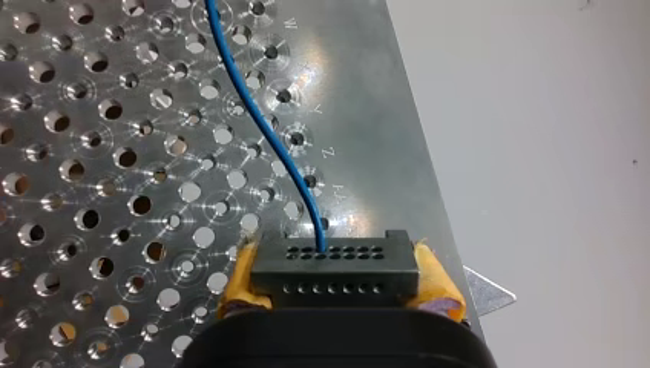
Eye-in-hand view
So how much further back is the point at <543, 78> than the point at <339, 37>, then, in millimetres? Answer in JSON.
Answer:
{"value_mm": 51}
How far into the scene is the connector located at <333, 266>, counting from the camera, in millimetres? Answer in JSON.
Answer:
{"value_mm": 109}
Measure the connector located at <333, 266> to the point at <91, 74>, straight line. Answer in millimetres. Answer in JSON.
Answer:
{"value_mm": 139}
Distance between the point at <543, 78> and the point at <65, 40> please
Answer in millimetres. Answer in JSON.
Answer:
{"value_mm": 242}
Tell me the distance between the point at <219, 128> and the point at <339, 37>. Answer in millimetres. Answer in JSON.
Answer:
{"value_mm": 70}
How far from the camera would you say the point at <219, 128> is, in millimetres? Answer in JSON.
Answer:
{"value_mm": 197}
